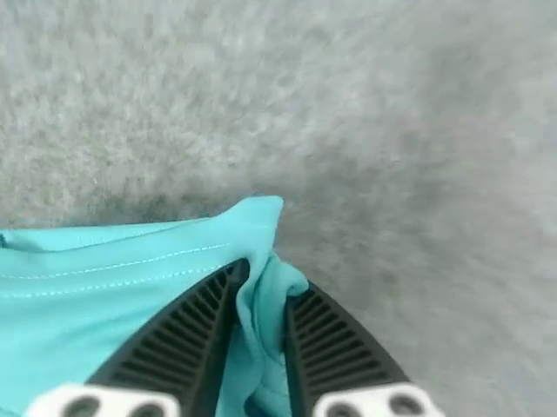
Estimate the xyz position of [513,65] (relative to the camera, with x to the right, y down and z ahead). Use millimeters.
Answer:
(120, -76, 209)

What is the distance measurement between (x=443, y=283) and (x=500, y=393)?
7.2 centimetres

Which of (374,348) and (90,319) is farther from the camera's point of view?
(90,319)

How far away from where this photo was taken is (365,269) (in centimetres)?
20.0

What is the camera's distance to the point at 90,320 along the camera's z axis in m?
0.153

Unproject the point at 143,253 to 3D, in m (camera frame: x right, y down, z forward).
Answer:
(-0.056, 0.017, 0.154)

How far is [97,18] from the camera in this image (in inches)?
6.86

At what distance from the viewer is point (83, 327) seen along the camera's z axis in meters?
0.153

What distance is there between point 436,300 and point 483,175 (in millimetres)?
71

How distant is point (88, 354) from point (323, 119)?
5.69 inches

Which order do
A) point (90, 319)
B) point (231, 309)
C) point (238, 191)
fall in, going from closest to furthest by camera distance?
point (231, 309)
point (90, 319)
point (238, 191)

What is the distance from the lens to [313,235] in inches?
7.66

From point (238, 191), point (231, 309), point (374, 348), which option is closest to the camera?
point (374, 348)

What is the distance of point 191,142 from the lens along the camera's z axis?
18.3 centimetres

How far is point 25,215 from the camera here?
173mm

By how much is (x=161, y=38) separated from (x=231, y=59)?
0.032 m

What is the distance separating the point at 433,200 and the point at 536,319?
3.58 inches

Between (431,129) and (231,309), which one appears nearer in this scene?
(231,309)

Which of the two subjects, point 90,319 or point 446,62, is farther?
point 446,62

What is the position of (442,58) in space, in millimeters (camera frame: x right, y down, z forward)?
(80, -77, 202)

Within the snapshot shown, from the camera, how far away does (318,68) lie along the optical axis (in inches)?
7.55

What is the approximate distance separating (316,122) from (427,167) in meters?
0.063

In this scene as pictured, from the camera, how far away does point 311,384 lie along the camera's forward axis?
0.083 meters
